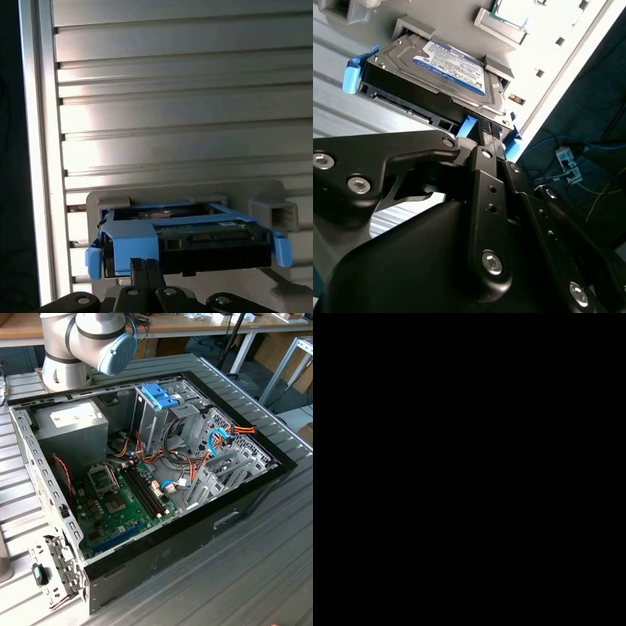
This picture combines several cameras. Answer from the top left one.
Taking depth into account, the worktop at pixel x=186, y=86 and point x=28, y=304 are 1.147 m apart.
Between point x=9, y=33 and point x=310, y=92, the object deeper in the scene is point x=9, y=33.
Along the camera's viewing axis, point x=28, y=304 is 1.111 m out.
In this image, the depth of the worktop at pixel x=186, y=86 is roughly 0.338 m.
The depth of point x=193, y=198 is 0.308 m.
